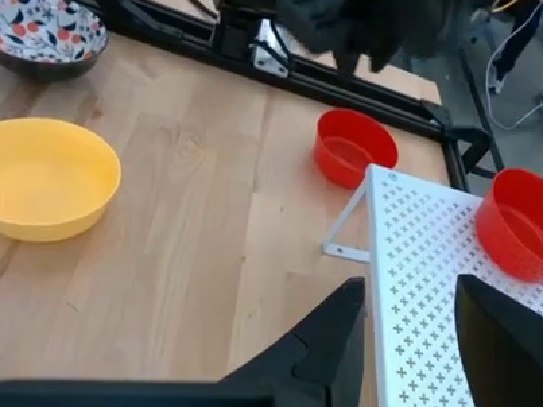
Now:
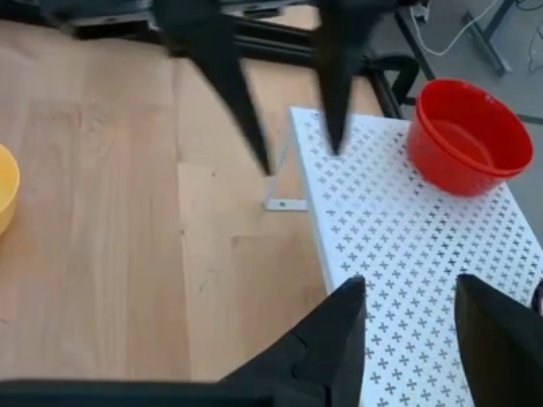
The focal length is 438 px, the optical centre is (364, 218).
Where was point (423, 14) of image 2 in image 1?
[496, 86]
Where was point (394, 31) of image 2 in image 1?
[468, 101]
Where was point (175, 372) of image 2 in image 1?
hidden
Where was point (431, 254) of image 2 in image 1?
hidden
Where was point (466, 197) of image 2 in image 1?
[523, 282]
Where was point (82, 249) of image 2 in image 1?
[154, 256]
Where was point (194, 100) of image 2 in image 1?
[279, 137]
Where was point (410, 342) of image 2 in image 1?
out of view
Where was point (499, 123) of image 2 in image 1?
out of view
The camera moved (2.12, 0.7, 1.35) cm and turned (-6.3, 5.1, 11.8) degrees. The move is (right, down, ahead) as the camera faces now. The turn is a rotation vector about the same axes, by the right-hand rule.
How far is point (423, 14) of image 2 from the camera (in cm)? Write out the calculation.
In image 1: (496, 86)
Lens distortion: small
With the camera's turn undone = (496, 86) rotated by (6.3, -5.1, -11.8) degrees = (424, 14)
Disparity in x = 424 - 423 = 1 px, too small to triangulate
Depth ≈ 297.4 cm
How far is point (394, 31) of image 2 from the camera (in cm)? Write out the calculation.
In image 1: (468, 101)
Lens distortion: small
With the camera's turn undone = (468, 101) rotated by (6.3, -5.1, -11.8) degrees = (399, 35)
Disparity in x = 399 - 394 = 5 px, too small to triangulate
Depth ≈ 273.6 cm
